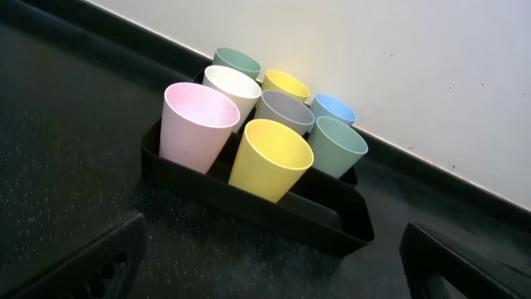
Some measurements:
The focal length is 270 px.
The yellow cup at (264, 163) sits 26.3 centimeters from the camera.
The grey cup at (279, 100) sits 41.8 centimeters from the camera.
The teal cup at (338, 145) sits 35.7 centimeters from the camera.
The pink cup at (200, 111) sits 32.9 centimeters from the camera.
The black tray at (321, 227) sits 28.5 centimeters from the camera.
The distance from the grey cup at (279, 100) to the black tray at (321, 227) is 21.1 centimeters.
